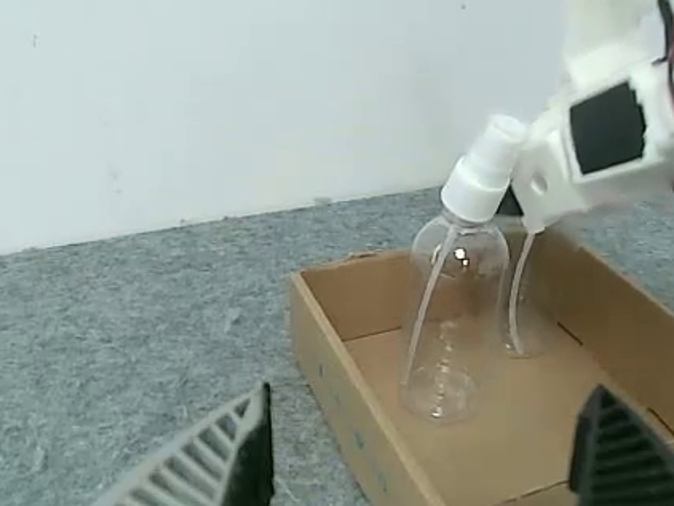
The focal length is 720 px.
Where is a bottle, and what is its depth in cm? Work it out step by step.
Position in the image: (460, 253)
Edges: (411, 263), (505, 273)
Span in pixels = sqrt((505 - 411)^2 + (273 - 263)^2) = 95 px
Physical span ≈ 4.1 cm
Depth = focal length * physical span / span in pixels = 720 * 4.1 / 95 = 31.1 cm
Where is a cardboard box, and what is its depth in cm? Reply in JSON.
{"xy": [465, 492], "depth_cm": 30.7}
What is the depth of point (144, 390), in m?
0.354
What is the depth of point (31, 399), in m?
0.345
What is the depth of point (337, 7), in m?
0.453
